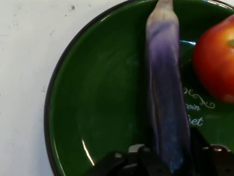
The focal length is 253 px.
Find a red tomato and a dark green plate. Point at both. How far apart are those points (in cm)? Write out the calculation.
Red tomato: pixel (225, 59), depth ≈ 19.6 cm
Dark green plate: pixel (96, 106), depth ≈ 22.8 cm
Offset across the image ≈ 11.0 cm
Depth offset = 22.8 - 19.6 = 3.2 cm
Total distance = sqrt(offset across the image^2 + depth offset^2) = sqrt(11.0^2 + 3.2^2) = 11.5 cm
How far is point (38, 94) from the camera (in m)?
0.234
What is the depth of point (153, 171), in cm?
11.1
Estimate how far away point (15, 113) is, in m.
0.228
